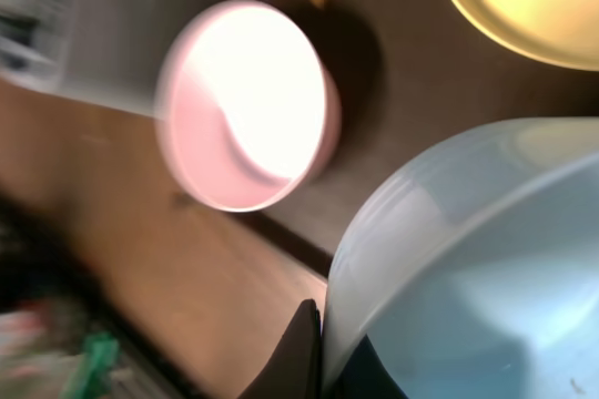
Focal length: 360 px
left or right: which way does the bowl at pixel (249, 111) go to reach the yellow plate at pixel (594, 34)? right
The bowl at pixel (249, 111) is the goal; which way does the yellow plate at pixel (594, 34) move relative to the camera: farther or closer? farther
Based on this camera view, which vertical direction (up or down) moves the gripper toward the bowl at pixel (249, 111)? up
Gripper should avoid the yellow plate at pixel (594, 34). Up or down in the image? down
